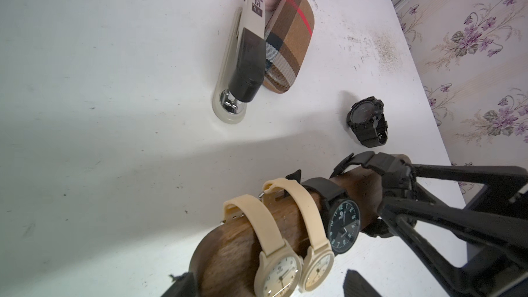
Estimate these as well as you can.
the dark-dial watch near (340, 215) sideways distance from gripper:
right by 5 cm
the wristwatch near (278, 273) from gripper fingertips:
2 cm
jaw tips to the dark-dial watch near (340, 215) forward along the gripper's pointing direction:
5 cm
